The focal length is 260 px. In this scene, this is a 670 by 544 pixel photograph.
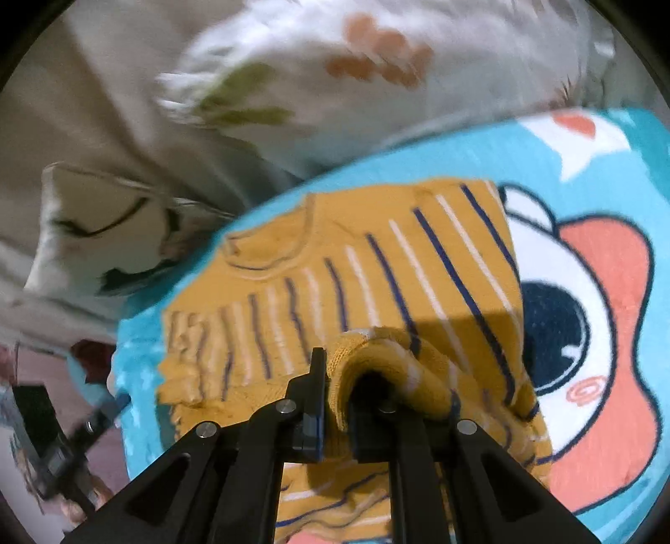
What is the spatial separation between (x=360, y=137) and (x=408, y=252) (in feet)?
0.43

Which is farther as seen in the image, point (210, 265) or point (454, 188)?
point (210, 265)

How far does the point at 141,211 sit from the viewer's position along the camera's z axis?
24.1 centimetres

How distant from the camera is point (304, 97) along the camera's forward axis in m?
0.17

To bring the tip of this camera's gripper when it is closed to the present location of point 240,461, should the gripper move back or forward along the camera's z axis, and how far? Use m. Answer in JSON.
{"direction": "back", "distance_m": 0.076}

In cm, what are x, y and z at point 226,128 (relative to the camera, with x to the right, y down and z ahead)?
(-9.8, -15.1, 19.6)

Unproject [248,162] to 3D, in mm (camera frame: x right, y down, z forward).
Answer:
(-107, -164, 297)

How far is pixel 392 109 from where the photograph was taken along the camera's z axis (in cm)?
18.6

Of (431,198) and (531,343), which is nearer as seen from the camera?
(531,343)

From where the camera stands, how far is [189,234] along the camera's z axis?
1.106 ft

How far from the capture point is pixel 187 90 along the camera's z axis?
0.15m

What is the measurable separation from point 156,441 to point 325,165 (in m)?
0.52

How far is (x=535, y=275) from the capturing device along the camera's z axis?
15.2cm

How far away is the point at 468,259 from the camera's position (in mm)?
165

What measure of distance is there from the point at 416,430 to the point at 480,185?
0.620 feet

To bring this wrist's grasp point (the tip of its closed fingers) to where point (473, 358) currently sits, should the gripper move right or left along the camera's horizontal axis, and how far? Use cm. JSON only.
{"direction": "right", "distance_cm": 8.9}

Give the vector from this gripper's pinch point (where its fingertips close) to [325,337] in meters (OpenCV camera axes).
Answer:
(-0.005, 0.004, 0.078)

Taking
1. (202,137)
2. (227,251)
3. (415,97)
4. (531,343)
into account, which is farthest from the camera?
(227,251)

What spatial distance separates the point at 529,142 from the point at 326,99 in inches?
7.94

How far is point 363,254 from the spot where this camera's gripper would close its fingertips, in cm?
11.0

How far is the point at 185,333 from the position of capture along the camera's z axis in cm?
29.5

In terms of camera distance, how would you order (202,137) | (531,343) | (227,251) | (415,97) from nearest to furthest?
(531,343)
(415,97)
(202,137)
(227,251)

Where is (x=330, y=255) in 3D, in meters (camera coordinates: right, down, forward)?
(0.000, -0.028, 0.230)

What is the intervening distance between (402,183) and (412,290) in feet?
0.36

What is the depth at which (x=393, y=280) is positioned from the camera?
0.19m

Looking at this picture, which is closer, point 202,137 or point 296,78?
point 296,78

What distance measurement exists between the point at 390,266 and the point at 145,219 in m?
0.29
